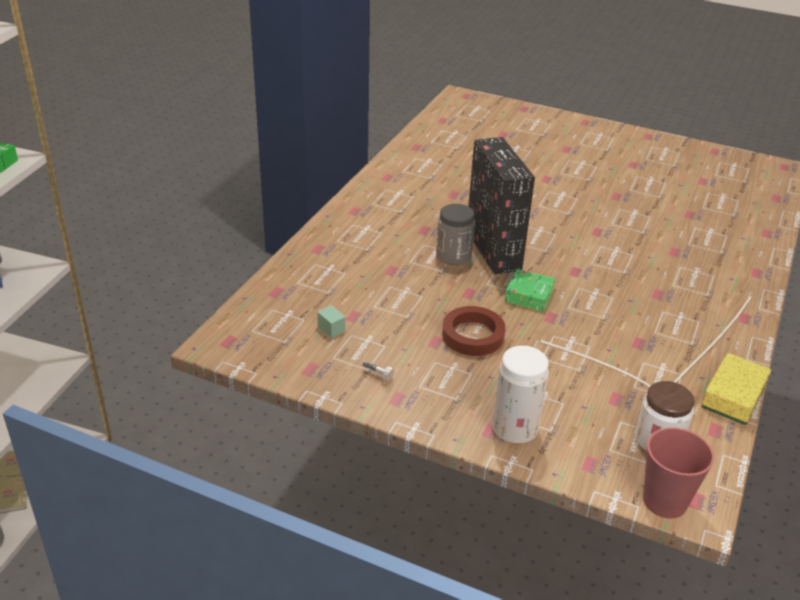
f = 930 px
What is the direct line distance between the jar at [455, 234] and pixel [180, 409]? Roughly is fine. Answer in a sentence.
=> Pixel [180, 409] lies at a distance from the jar at [455, 234] of about 1.2 metres.
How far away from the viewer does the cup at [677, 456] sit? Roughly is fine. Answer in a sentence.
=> The depth of the cup at [677, 456] is 1.3 metres.
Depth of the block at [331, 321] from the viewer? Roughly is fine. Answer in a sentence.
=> Measured from the camera, the block at [331, 321] is 1.6 metres away.
